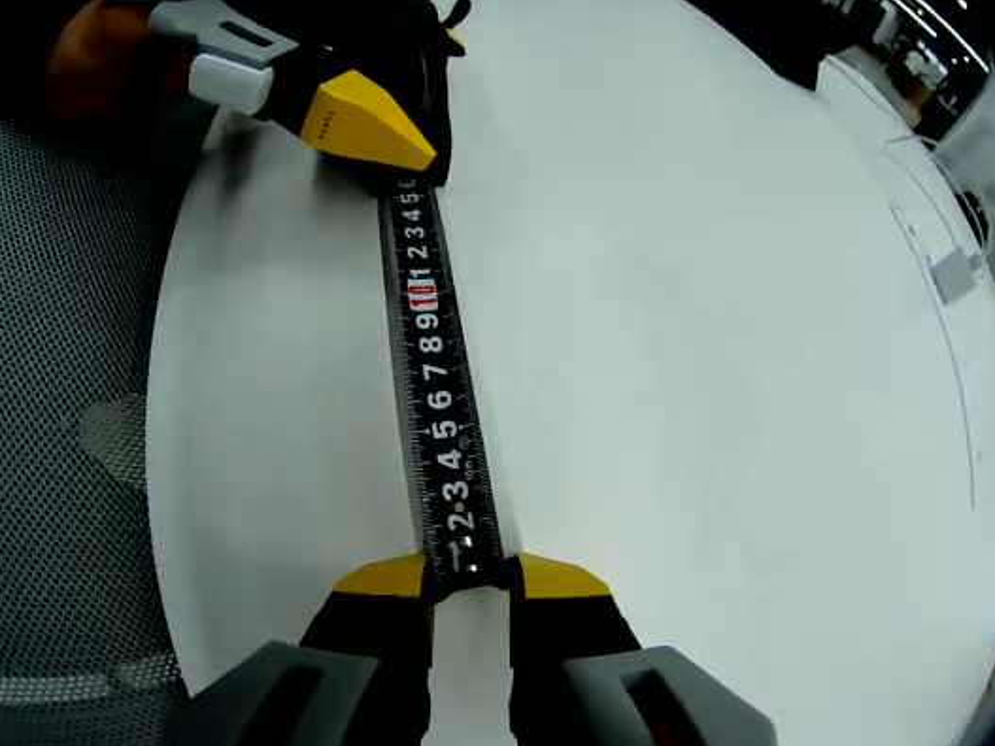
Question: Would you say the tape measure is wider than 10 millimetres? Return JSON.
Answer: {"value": true}

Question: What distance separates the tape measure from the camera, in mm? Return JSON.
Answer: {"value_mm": 121}

